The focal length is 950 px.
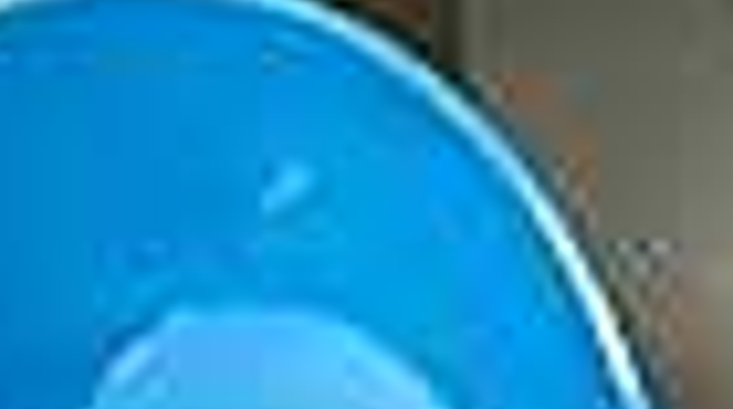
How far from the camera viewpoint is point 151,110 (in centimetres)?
17.7

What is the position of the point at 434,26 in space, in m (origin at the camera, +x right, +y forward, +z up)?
(0.037, 0.503, 0.094)

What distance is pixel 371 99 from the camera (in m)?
0.15

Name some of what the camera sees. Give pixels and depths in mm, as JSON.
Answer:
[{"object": "bright blue bowl", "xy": [151, 372], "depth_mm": 203}]

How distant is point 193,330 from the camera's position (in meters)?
0.20

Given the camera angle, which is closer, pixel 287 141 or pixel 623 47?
pixel 287 141

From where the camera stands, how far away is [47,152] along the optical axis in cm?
18.1

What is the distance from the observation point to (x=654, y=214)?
401 mm

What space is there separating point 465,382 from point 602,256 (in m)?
0.25

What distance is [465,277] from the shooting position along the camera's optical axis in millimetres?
159

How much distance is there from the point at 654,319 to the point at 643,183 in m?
0.06

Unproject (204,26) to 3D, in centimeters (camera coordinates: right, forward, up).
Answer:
(-2.6, 15.9, 2.9)

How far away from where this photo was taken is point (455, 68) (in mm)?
491

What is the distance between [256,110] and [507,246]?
0.184ft

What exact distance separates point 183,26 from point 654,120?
294 mm

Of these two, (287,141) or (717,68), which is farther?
(717,68)

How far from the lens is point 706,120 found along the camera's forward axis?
0.40m

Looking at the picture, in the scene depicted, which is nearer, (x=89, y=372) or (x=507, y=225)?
(x=507, y=225)
